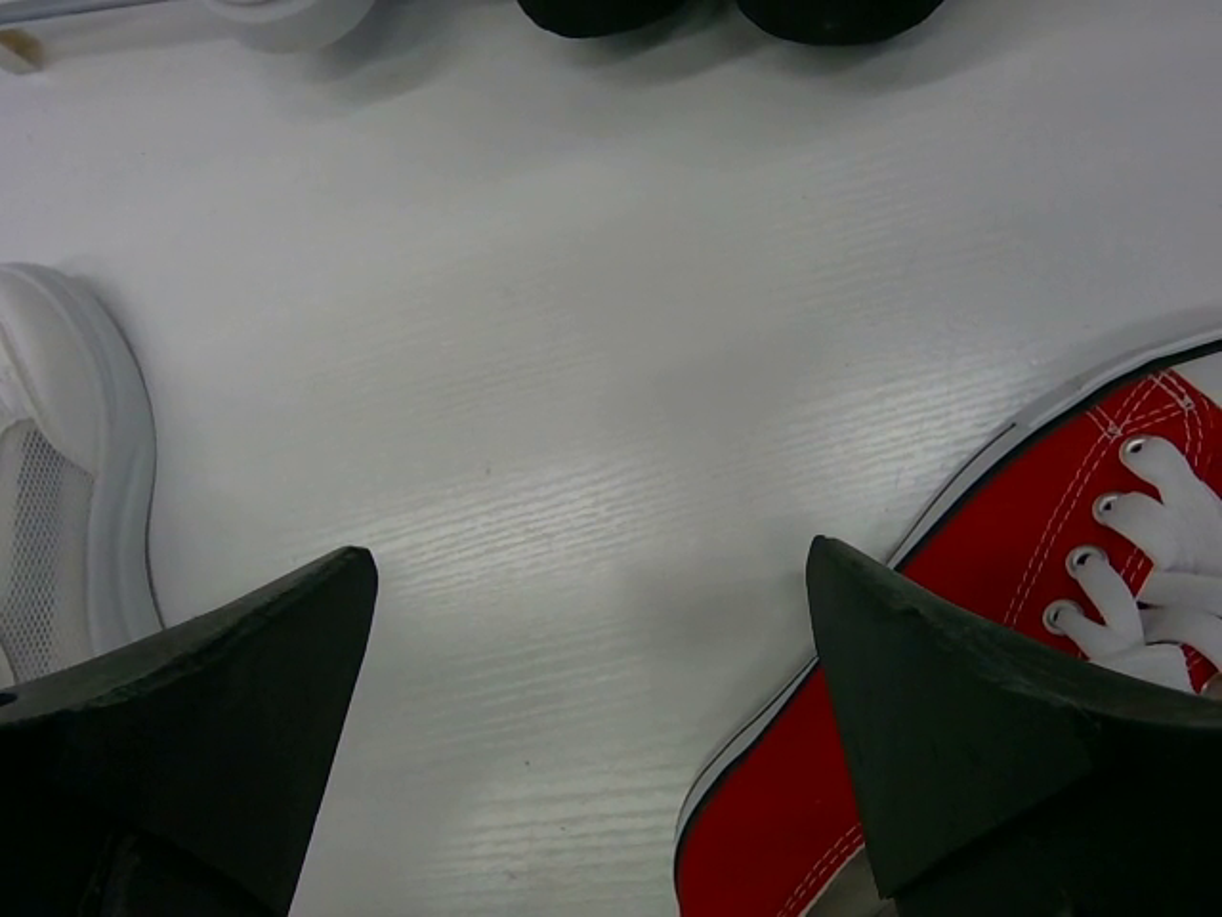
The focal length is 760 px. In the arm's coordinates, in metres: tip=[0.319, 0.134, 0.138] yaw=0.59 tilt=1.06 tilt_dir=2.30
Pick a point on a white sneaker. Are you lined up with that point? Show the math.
White sneaker: pixel (79, 453)
Going straight down, the gripper lands at: (682, 574)
Error right in the picture ≈ -0.218 m
Error up in the picture ≈ 0.046 m
Picture right, in the arm's axes = (cos(yaw), sin(yaw)) = (cos(0.59), sin(0.59)) = (0.831, 0.556)
Picture up, in the arm's axes = (-sin(yaw), cos(yaw)) = (-0.556, 0.831)
Move = error right × picture right + error up × picture up = -0.218 × (0.831, 0.556) + 0.046 × (-0.556, 0.831) = (-0.207, -0.083) m
Goal = tip + move = (0.319, 0.134) + (-0.207, -0.083) = (0.112, 0.051) m
Distance to move = √((-0.207)² + (-0.083)²) = 0.223 m
Lined up (within 0.02 m)? 0.223 ≥ 0.02, so no
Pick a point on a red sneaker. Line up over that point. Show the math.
Red sneaker: pixel (1083, 511)
Going straight down, the gripper lands at: (682, 574)
Error right in the picture ≈ 0.113 m
Error up in the picture ≈ 0.013 m
Picture right, in the arm's axes = (cos(yaw), sin(yaw)) = (cos(0.59), sin(0.59)) = (0.831, 0.556)
Picture up, in the arm's axes = (-sin(yaw), cos(yaw)) = (-0.556, 0.831)
Move = error right × picture right + error up × picture up = 0.113 × (0.831, 0.556) + 0.013 × (-0.556, 0.831) = (0.087, 0.074) m
Goal = tip + move = (0.319, 0.134) + (0.087, 0.074) = (0.406, 0.208) m
Distance to move = √(0.087² + 0.074²) = 0.114 m
Already lined up (within 0.02 m)? 0.114 ≥ 0.02, so no
